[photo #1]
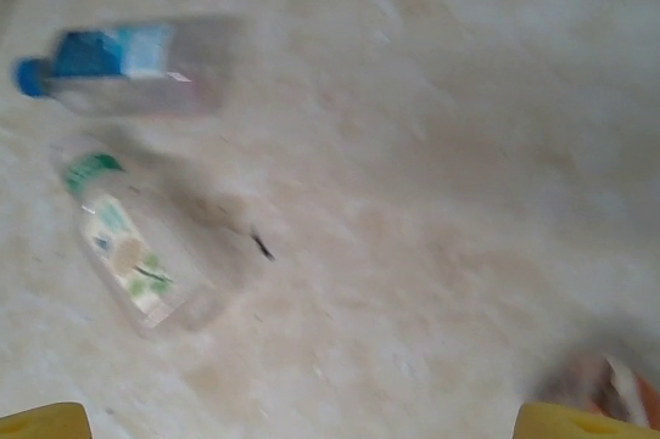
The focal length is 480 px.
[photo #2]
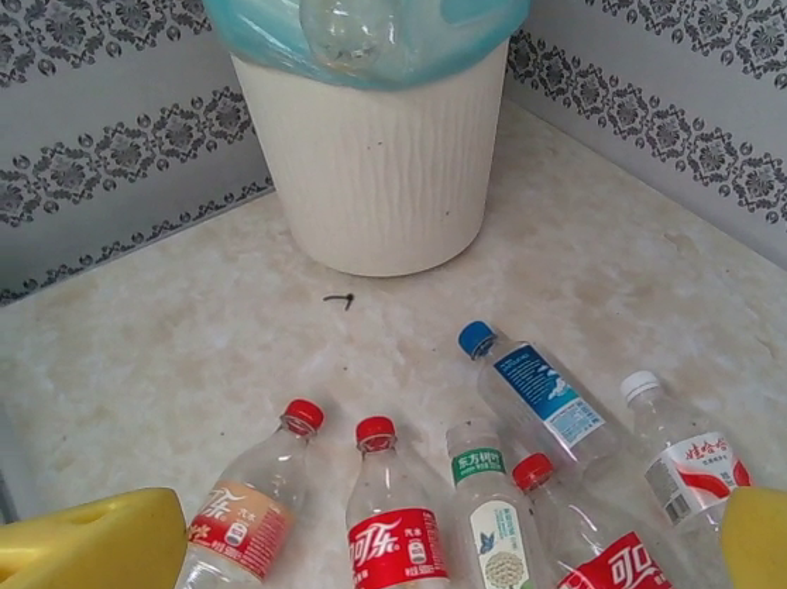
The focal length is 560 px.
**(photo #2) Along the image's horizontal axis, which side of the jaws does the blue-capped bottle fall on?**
right

